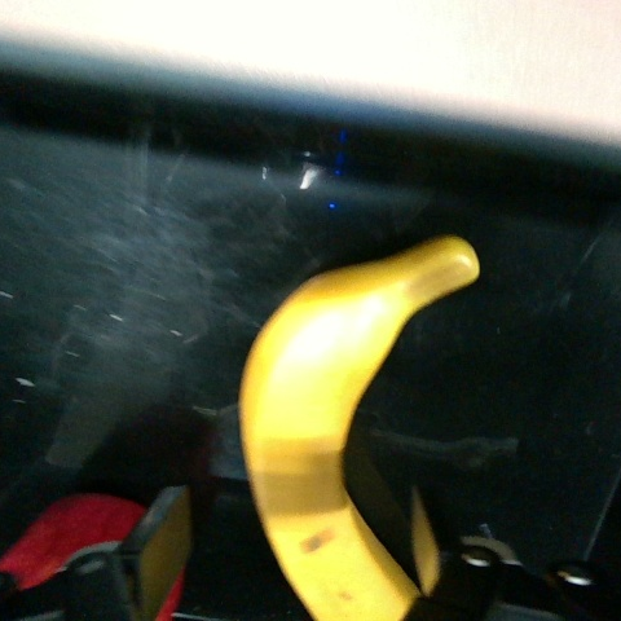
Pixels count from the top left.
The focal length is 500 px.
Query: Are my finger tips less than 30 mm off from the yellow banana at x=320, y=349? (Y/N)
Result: N
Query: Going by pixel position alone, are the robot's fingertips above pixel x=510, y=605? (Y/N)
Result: Y
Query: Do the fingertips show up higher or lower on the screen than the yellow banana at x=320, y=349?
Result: lower
